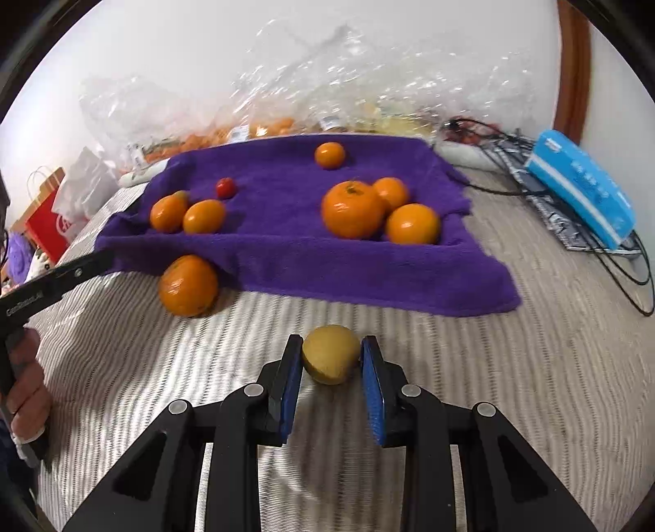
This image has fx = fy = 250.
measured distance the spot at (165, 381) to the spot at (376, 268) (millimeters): 146
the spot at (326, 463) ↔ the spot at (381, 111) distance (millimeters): 378
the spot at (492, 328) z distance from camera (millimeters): 131
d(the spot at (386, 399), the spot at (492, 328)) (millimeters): 99
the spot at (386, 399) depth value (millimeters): 75
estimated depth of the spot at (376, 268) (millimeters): 136
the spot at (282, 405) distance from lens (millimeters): 73
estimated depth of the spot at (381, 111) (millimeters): 288
